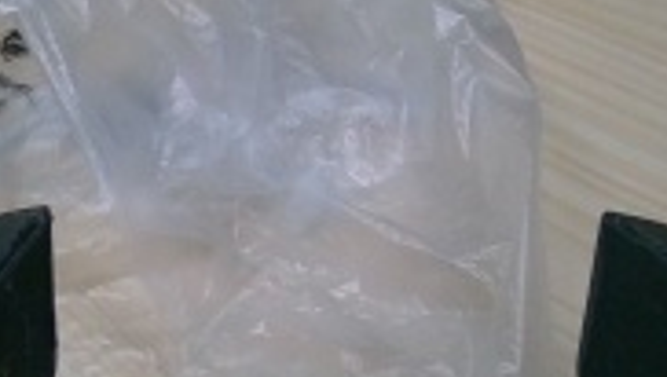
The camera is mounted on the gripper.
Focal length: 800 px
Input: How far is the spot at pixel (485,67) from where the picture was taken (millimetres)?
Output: Roughly 211 mm from the viewpoint.
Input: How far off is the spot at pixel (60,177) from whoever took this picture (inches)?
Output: Its depth is about 7.9 in.
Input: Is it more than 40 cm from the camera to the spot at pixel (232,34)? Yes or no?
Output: No
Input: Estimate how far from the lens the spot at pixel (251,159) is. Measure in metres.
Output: The camera is 0.207 m from the spot at pixel (251,159).
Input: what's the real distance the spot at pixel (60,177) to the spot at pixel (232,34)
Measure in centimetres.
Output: 6.3 cm or so.
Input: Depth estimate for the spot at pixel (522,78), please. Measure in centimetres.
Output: I'd say 20.4 cm.
